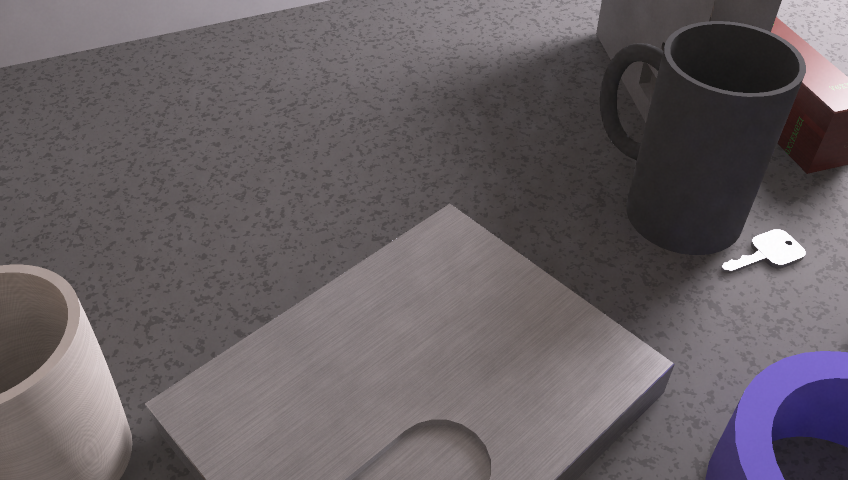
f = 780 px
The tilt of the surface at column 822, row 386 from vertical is 0°.
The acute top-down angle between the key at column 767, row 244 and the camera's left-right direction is 24°.
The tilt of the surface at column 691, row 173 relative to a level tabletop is 90°.
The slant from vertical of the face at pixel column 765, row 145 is 0°.
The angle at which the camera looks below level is 46°.
